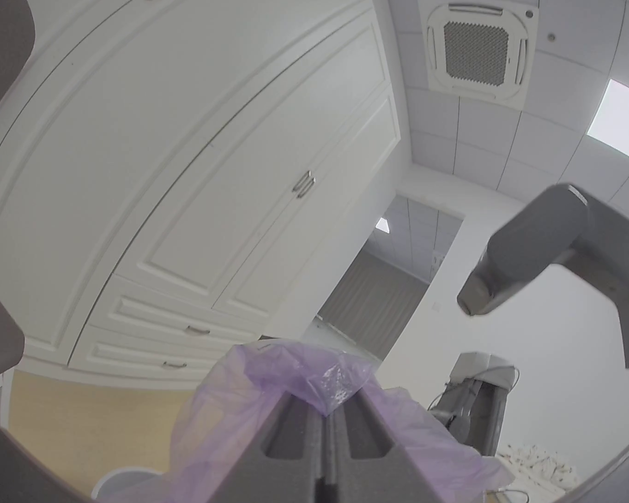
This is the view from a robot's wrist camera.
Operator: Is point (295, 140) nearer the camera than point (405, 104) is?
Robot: Yes
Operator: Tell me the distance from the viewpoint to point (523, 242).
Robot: 10.5cm
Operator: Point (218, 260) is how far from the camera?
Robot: 79.9cm
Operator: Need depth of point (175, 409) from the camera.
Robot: 79.1cm
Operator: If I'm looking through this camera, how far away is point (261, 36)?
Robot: 51.7cm
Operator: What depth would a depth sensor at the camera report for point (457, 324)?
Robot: 209.2cm
